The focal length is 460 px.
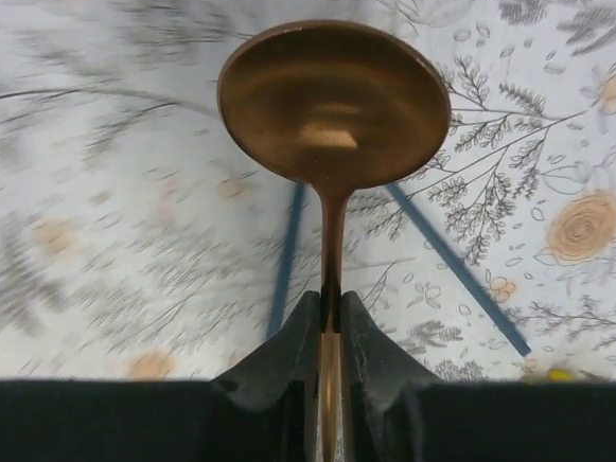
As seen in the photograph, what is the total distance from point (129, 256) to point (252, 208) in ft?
0.189

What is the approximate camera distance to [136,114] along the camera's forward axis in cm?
17.6

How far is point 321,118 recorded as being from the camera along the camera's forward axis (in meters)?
0.103

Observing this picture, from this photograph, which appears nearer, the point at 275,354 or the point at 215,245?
the point at 275,354

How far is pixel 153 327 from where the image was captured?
22.1 centimetres

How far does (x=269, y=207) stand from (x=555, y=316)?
0.179m

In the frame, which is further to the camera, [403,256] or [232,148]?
[403,256]

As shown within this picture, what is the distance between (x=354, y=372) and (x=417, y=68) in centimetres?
6.2

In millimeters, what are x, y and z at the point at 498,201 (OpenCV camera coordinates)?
(91, -14, 215)

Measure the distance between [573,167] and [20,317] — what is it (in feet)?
0.865

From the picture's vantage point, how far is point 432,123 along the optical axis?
10.1 cm

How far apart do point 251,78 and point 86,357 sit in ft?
0.601

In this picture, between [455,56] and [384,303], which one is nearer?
[455,56]

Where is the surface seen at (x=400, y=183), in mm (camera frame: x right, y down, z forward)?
(41, -21, 204)

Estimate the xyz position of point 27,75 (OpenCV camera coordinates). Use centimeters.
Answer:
(-9.8, -5.4, 16.6)

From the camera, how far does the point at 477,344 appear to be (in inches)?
10.14

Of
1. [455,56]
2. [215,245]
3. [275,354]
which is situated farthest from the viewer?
[215,245]

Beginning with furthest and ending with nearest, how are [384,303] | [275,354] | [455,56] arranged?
[384,303] → [455,56] → [275,354]

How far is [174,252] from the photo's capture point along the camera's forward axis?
205 mm

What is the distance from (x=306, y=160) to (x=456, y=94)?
0.352 feet

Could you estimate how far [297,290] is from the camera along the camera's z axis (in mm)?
222

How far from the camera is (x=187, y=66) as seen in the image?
17.1 cm

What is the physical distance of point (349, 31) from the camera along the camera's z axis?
9.1cm
